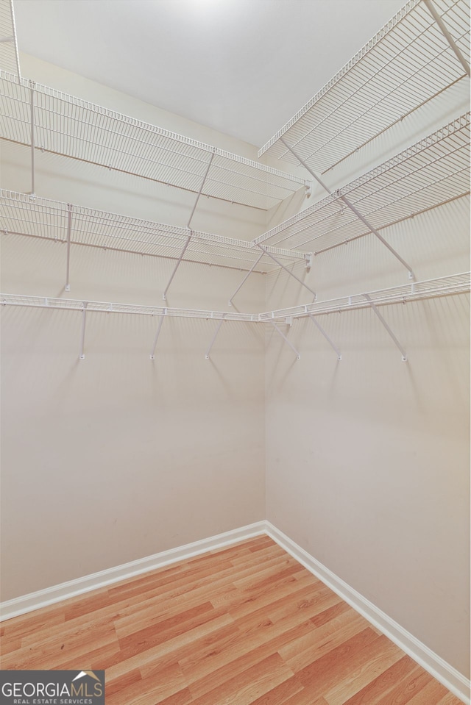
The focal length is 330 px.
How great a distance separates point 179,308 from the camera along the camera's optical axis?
2.21 meters

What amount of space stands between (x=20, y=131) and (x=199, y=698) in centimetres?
282

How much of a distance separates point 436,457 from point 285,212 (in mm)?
1955

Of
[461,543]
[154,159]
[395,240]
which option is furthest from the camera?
[154,159]

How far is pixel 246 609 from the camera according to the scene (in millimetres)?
1796

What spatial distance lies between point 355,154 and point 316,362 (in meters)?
1.26

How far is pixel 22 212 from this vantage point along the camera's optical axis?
1763 millimetres

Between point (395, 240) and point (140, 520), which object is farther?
point (140, 520)

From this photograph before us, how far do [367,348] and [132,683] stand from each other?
190 cm

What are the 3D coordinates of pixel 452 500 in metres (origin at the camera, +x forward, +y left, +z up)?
(1.40, -0.94, -0.64)

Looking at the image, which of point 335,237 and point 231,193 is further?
point 231,193

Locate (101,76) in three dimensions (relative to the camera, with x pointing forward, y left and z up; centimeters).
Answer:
(197, 81, 167)

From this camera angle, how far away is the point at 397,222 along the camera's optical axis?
1.67 m

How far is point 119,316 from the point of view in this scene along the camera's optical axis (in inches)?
82.1

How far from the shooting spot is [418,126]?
1.56 metres

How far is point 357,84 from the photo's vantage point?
1.38 metres

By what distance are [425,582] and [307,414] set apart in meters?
1.04

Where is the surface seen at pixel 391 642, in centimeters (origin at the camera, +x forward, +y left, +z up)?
(158, -76, -141)

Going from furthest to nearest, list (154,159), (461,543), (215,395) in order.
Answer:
1. (215,395)
2. (154,159)
3. (461,543)

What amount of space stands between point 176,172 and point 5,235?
1.09 meters

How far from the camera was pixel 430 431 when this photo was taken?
1488mm

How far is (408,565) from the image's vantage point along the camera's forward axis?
1562 mm

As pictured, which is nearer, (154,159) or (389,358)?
(389,358)
